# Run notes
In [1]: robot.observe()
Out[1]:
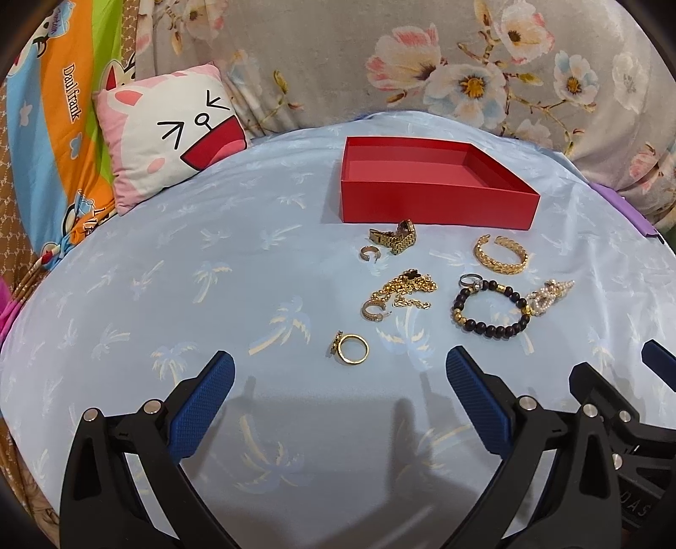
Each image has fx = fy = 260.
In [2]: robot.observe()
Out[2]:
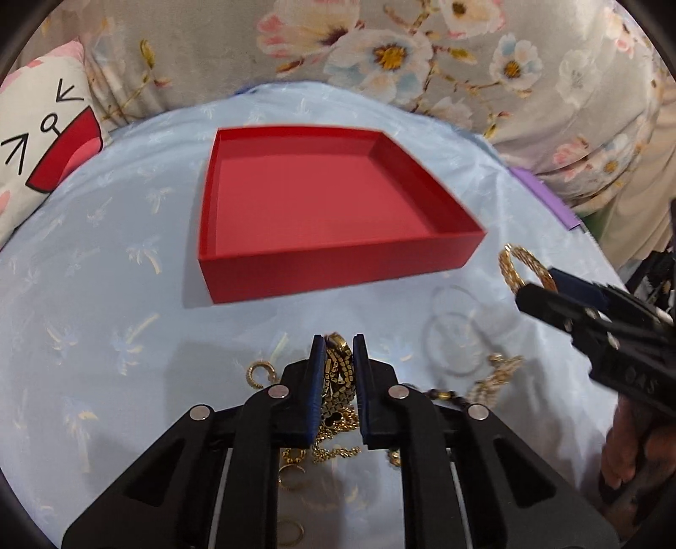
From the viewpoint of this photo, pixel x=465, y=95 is forty-five centimetres away.
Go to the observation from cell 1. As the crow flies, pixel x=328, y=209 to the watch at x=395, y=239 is eleven centimetres.
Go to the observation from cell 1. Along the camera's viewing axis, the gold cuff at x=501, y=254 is twenty-three centimetres out.
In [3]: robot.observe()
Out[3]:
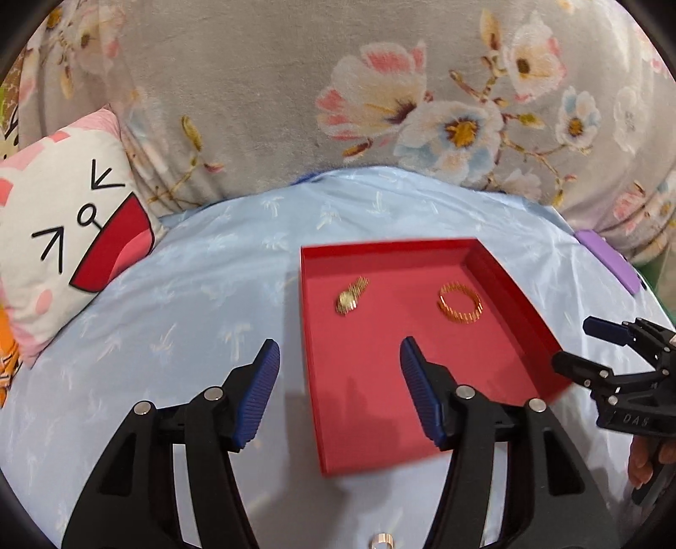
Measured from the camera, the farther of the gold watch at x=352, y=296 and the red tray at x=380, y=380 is the gold watch.
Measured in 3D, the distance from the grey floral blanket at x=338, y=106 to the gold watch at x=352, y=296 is thirty centimetres.
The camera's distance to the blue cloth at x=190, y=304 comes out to twenty-nine centimetres.
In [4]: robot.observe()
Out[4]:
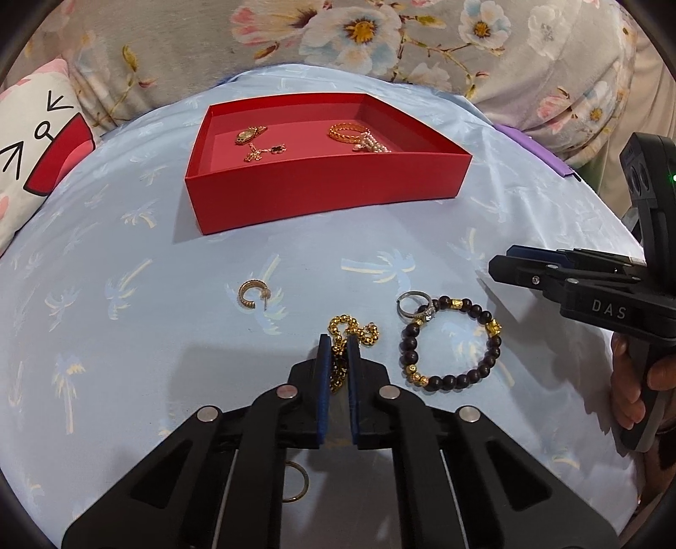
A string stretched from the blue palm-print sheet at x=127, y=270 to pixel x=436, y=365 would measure twenty-two centimetres.
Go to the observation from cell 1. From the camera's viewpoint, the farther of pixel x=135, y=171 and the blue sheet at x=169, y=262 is pixel x=135, y=171.
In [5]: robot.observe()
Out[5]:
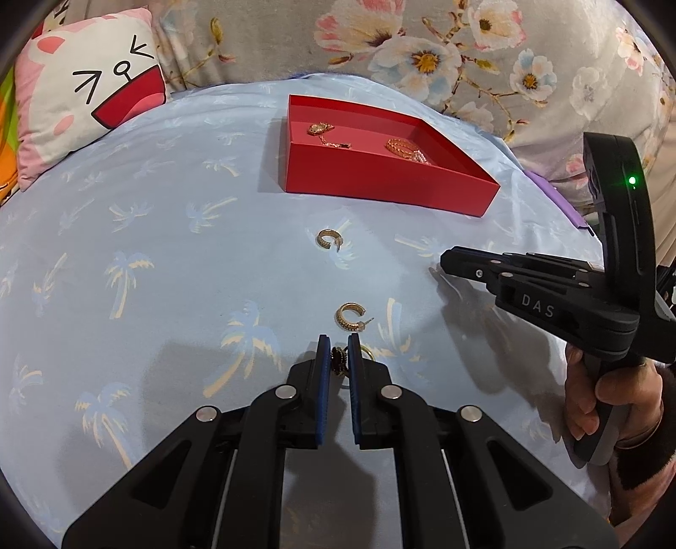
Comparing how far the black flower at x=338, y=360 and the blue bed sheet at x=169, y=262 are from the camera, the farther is the blue bed sheet.
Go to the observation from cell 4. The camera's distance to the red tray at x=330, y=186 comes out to eighteen centimetres.
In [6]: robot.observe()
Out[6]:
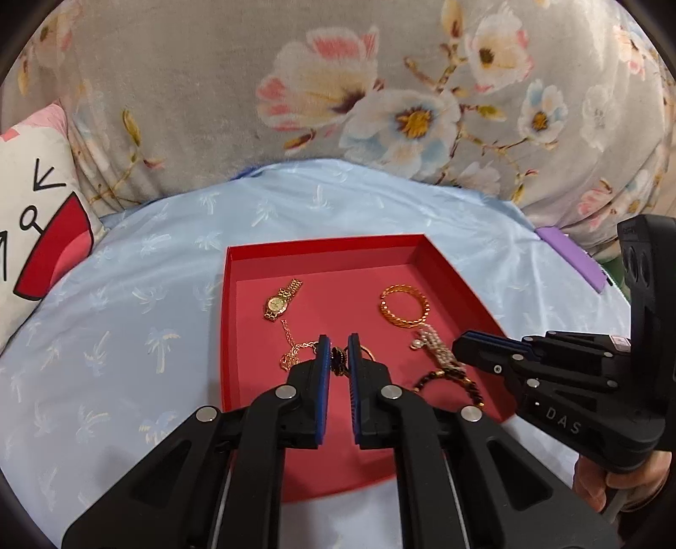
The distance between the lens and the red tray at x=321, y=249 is twenty-nine centimetres.
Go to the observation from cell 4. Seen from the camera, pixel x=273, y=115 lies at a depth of thirty-two centimetres.
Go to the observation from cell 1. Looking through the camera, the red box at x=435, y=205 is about twenty-six centimetres away.
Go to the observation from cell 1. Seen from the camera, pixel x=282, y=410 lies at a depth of thirteen centimetres.
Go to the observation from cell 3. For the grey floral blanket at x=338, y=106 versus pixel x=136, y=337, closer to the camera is pixel x=136, y=337.
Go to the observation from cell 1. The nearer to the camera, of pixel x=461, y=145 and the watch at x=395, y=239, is the watch at x=395, y=239.
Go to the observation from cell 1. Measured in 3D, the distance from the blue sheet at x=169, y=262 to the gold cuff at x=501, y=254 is thirty-six centimetres.
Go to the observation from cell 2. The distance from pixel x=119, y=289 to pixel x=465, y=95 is seventy-one centimetres.
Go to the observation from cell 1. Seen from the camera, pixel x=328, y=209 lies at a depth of thirty-one centimetres.
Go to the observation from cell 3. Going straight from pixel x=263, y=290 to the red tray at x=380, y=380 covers eighteen centimetres.
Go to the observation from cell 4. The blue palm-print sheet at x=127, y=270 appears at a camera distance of fifteen centimetres.
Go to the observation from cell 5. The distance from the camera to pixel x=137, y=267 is fourteen centimetres.
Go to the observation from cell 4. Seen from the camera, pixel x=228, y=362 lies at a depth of twelve centimetres.
